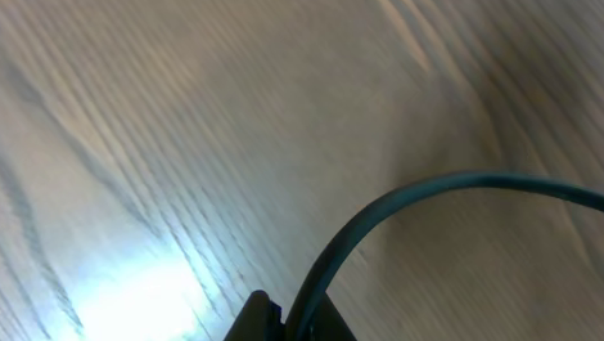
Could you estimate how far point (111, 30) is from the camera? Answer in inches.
About 9.8 in.
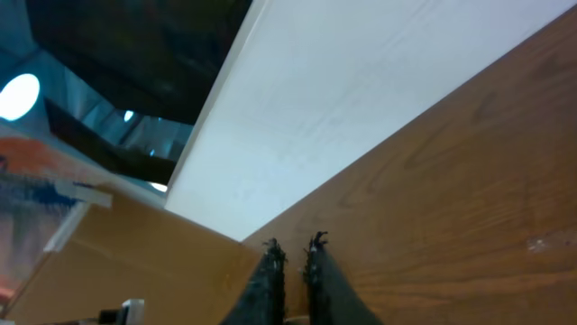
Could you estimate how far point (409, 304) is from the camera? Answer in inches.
About 15.3 in.
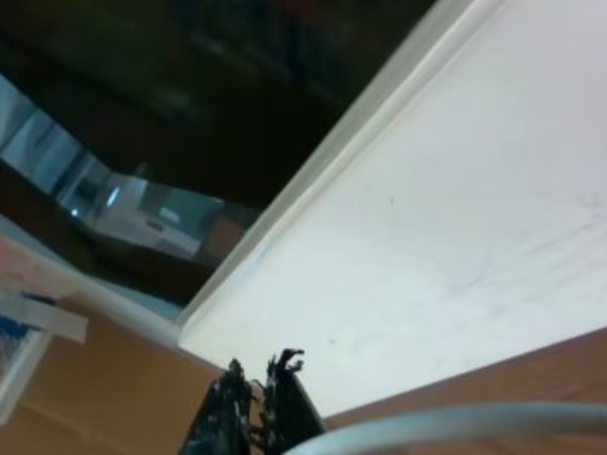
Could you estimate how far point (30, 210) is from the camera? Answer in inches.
About 39.4 in.
